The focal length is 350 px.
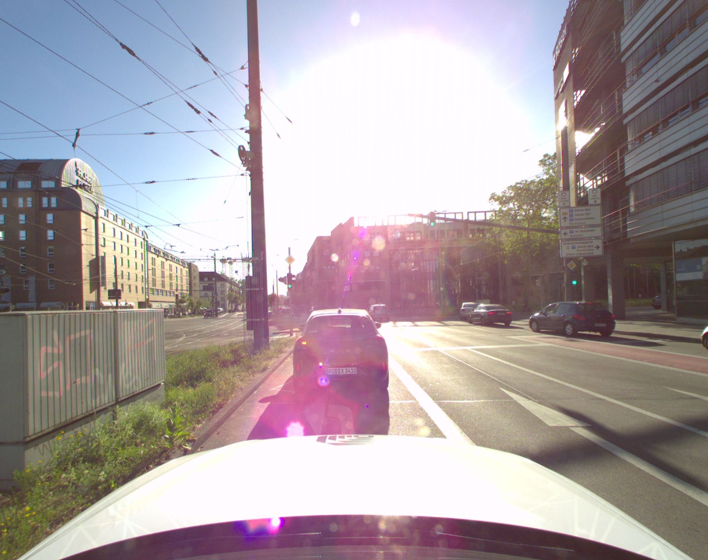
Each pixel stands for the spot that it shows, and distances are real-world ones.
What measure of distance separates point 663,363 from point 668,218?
11.8 m

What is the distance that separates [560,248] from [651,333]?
24.4 ft

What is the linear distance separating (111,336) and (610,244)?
91.1 feet

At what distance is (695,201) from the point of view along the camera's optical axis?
15433 millimetres

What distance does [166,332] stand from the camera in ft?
17.3

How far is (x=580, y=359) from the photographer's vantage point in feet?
30.0

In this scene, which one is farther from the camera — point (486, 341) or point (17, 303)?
point (17, 303)

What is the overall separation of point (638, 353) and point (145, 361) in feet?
39.7

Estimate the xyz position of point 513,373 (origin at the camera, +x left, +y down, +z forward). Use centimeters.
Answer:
(-336, 198, 750)

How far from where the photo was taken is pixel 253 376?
694 cm

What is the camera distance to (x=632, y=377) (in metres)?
7.01

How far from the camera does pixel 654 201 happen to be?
58.3 ft

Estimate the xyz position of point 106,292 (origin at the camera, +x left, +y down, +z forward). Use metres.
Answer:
(48.01, 2.51, 66.09)

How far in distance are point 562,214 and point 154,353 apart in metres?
22.4

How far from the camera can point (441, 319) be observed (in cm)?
3070

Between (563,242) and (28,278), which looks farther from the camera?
(28,278)

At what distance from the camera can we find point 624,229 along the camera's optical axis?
22.6 metres

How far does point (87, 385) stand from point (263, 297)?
7.06m

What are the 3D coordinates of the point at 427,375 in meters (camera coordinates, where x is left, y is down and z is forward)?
(-1.54, 2.00, 7.43)

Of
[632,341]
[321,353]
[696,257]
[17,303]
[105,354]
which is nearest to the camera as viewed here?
[105,354]

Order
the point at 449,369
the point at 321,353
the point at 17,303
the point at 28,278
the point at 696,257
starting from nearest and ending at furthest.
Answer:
the point at 321,353
the point at 449,369
the point at 696,257
the point at 28,278
the point at 17,303

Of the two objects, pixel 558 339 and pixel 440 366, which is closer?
pixel 440 366

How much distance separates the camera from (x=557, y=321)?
16076 millimetres
